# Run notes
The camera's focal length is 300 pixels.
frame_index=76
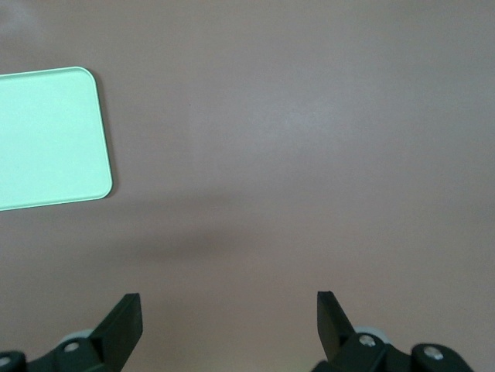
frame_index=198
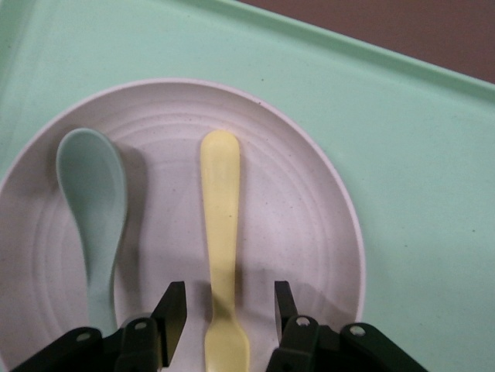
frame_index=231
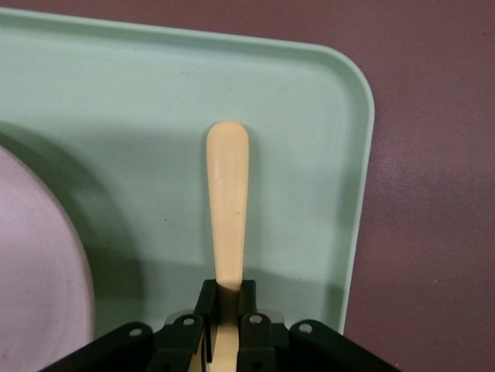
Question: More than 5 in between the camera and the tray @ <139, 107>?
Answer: Yes

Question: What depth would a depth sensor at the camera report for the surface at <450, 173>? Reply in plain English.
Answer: The surface at <450, 173> has a depth from the camera of 6.5 in.

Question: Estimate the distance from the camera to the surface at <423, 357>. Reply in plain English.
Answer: The camera sees the surface at <423, 357> at a depth of 6.9 in.

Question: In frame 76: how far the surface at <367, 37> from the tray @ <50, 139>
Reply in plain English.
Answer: A straight line from the surface at <367, 37> to the tray @ <50, 139> would be 26.6 in long.

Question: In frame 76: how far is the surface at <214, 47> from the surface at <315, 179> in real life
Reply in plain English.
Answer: The vector from the surface at <315, 179> to the surface at <214, 47> has a length of 13.2 in.

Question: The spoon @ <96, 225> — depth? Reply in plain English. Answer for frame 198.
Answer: The picture puts the spoon @ <96, 225> at a depth of 6.4 in.

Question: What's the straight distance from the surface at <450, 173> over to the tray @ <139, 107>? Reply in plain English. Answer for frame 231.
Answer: Taking depth into account, the surface at <450, 173> and the tray @ <139, 107> are 6.9 in apart.

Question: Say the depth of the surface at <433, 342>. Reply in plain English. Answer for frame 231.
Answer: The surface at <433, 342> lies at roughly 6.8 in from the camera.

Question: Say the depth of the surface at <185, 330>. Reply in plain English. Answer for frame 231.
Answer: Seen from the camera, the surface at <185, 330> lies at a depth of 4.4 in.

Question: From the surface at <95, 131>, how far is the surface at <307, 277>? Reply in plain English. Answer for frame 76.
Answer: The segment joining the surface at <95, 131> and the surface at <307, 277> has a length of 21.2 in.

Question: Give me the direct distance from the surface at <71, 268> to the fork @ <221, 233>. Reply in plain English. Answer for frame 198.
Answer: The 3D distance between the surface at <71, 268> and the fork @ <221, 233> comes to 3.6 in.

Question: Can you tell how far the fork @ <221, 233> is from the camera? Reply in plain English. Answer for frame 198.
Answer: The depth of the fork @ <221, 233> is 6.4 in.

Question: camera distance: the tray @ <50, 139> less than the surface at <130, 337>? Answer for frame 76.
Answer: No

